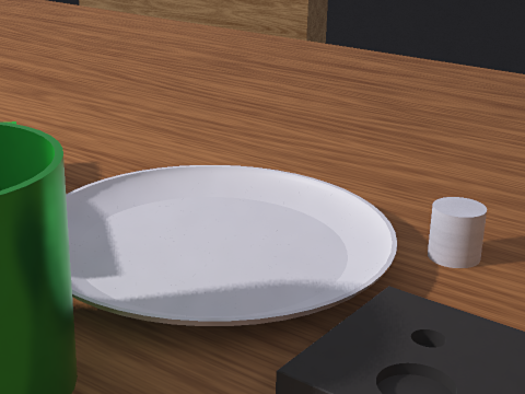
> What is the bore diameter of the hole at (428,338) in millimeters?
13
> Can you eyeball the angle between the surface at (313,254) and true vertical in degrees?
90
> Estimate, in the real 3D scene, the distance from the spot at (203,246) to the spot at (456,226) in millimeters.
120
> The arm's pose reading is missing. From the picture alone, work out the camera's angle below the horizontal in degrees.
22
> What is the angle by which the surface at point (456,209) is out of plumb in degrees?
90
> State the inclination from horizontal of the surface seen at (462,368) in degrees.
0
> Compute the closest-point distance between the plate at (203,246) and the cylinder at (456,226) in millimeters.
17
